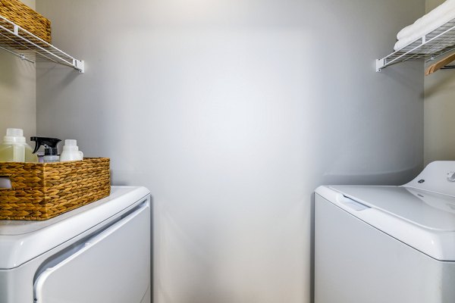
Euclidean distance the spot at (259, 23) to the black spray nozzle near (46, 144): 89 cm
the black spray nozzle distance from lens: 84 cm
point-to-point distance the spot at (0, 168)–the spot at (280, 213): 91 cm
